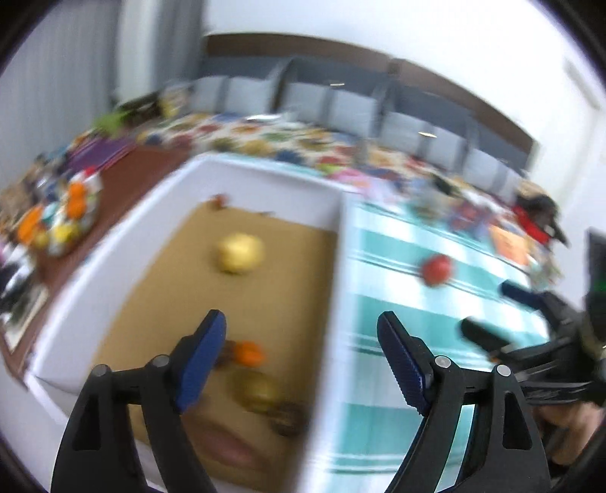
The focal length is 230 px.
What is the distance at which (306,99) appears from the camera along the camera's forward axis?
1105mm

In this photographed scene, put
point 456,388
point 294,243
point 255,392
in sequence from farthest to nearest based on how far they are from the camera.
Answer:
point 294,243, point 255,392, point 456,388

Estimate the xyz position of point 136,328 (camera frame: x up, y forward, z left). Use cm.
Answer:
(-10.9, 25.9, 23.2)

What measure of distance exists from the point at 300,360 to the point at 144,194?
68.3cm

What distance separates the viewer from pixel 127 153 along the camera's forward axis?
747 millimetres

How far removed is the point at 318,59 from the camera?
1.019 meters

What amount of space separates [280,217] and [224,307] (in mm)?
221

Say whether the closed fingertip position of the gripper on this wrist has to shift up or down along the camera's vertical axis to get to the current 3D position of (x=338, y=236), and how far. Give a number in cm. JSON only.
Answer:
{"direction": "up", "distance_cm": 6.1}

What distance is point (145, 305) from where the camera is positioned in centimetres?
28.7

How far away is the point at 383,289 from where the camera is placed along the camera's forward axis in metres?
0.392

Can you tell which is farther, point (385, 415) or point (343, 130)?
point (343, 130)

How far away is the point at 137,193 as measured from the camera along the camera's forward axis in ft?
1.917

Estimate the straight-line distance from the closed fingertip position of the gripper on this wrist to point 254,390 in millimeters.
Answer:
145

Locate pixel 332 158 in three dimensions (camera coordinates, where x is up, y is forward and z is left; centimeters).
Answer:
(38.5, 91.8, -13.3)

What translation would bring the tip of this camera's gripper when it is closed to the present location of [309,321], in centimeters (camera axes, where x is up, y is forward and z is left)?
(-6.5, 19.3, -1.3)

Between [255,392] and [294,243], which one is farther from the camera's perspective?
[294,243]

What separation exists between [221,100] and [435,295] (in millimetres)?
1429

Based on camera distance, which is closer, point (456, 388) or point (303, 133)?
point (456, 388)

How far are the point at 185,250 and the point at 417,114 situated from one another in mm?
1341

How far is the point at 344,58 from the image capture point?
1.033 m

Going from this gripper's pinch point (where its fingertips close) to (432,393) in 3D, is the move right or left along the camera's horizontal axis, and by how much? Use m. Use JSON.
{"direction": "right", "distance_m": 0.049}

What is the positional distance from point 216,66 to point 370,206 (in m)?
1.357

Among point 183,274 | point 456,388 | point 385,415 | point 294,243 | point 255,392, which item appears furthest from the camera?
point 294,243

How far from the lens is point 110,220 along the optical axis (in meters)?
0.492

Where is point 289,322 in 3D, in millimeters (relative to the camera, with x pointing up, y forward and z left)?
(-100, 318, 15)

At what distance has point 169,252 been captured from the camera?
359 mm

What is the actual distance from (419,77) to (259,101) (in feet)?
3.276
